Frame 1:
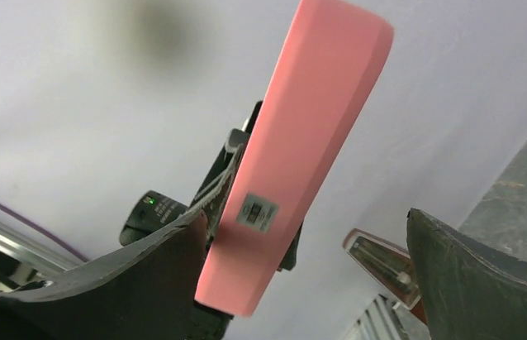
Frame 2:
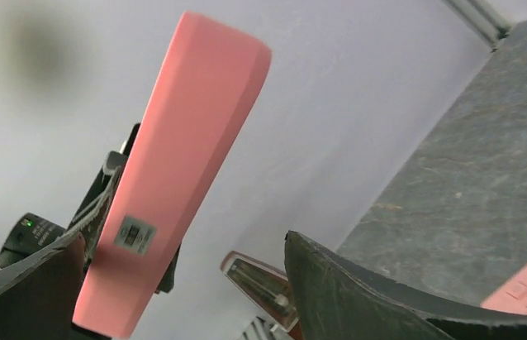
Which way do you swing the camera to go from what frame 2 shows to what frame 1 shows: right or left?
left
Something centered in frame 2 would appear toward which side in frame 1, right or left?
right
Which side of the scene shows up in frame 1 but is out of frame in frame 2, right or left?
left
